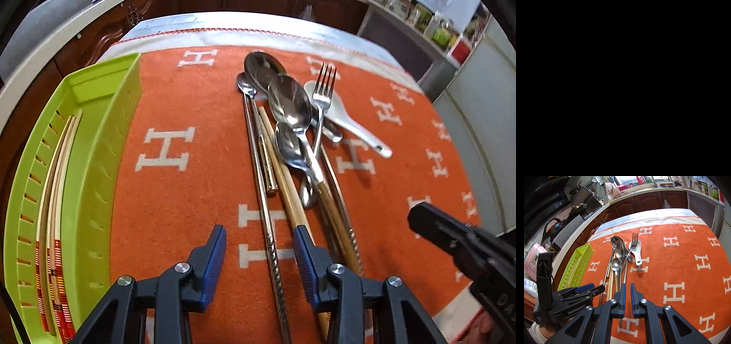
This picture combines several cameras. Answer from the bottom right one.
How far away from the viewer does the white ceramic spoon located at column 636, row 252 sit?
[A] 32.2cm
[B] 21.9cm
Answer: [B]
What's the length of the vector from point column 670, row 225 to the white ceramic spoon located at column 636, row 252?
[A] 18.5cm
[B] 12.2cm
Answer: [A]
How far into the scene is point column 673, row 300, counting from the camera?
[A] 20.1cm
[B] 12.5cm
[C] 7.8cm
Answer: [B]
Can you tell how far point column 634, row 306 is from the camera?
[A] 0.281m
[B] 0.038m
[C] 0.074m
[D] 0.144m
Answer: [C]
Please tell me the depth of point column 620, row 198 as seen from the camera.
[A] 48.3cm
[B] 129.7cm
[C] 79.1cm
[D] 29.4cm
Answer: [C]
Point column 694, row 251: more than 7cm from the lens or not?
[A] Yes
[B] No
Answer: [A]
